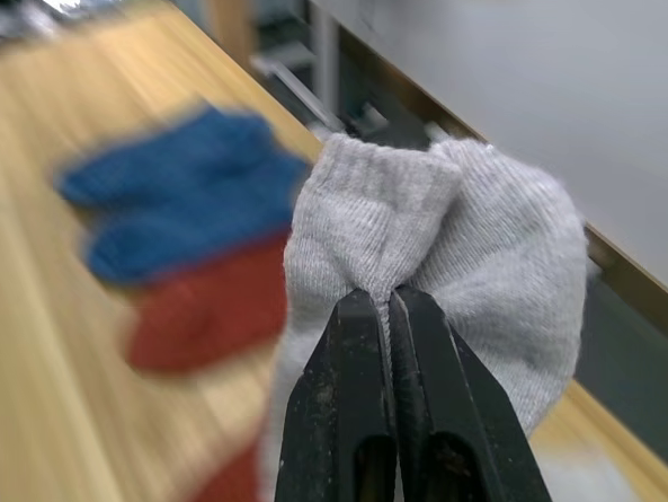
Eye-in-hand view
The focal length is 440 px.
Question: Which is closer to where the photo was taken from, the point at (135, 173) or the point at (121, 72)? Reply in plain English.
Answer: Looks like the point at (135, 173).

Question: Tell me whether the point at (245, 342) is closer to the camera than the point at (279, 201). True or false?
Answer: true

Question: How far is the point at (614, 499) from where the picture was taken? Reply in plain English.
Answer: Around 0.223 m.

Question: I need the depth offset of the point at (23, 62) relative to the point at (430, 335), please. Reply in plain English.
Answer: The point at (23, 62) sits 0.372 m further back.

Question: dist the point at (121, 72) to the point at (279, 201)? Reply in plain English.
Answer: ~0.256 m

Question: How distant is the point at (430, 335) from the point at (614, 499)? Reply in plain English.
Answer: About 0.227 m, straight-line.

